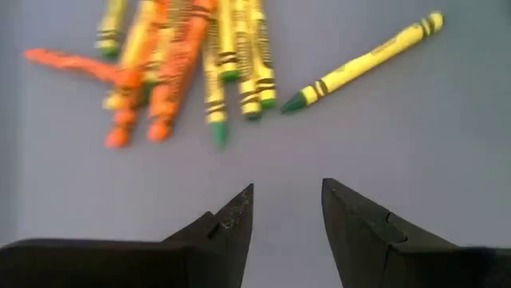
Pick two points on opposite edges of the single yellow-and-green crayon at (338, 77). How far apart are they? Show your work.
Physical size ≈ 9.4 cm
Edge pixels: (282, 110), (443, 17)
Apparent size = √((443 − 282)² + (110 − 17)²) = 186 px
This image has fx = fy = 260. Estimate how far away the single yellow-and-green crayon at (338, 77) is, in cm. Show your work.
Depth = focal length × physical size / apparent size = 260 × 9.4 / 186 = 13.1 cm
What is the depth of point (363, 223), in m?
0.07
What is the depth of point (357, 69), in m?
0.13
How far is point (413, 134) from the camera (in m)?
0.13
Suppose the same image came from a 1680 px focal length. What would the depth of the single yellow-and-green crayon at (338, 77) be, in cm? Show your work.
Depth = focal length × physical size / apparent size = 1680 × 9.4 / 186 = 84.9 cm
